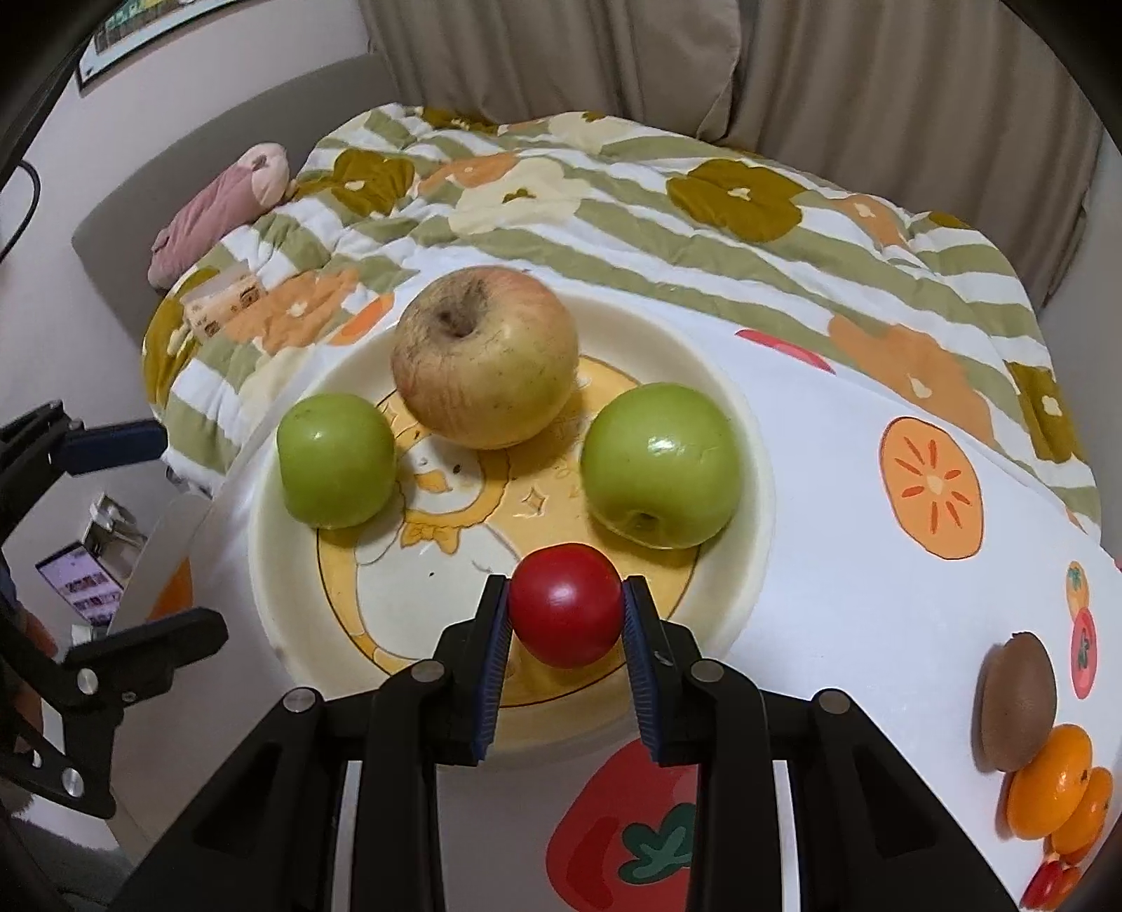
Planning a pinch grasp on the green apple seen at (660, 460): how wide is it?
5 centimetres.
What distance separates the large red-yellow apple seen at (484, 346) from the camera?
13 centimetres.
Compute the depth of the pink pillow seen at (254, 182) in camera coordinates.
53 centimetres.
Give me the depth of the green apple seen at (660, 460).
12 centimetres.
